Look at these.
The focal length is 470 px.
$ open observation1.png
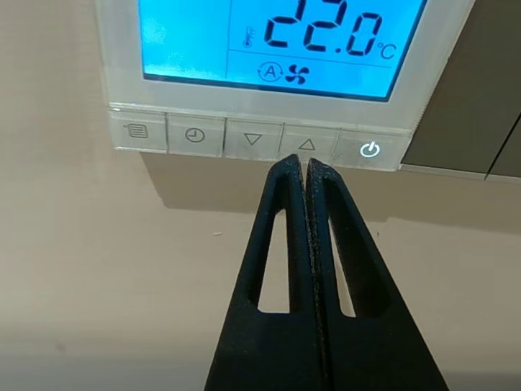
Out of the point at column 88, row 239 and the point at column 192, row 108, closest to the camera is the point at column 192, row 108.
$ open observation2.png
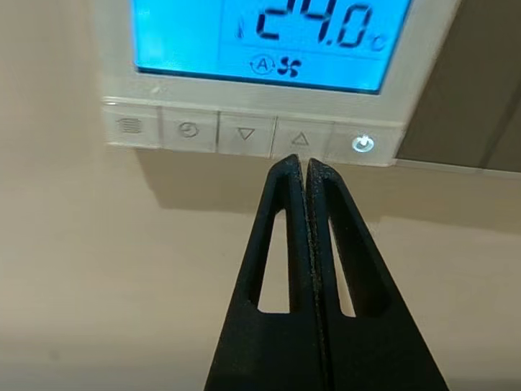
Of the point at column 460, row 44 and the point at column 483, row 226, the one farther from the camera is the point at column 483, row 226.
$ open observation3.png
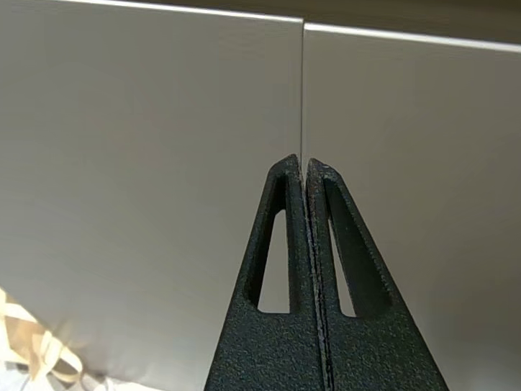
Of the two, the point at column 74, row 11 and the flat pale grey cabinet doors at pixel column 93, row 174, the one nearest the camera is the point at column 74, row 11.
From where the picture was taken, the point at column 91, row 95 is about 12.5in away.
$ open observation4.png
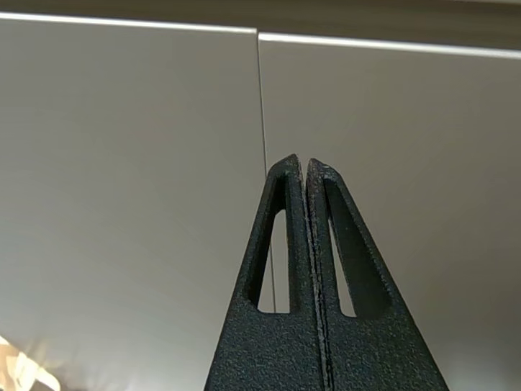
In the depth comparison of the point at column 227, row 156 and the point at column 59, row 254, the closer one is the point at column 227, row 156.
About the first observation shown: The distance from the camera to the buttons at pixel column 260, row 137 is 5.3in.
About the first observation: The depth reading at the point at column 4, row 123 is 6.1in.
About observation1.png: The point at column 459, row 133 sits 5.3in from the camera.
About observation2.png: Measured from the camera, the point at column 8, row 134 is 6.2in away.
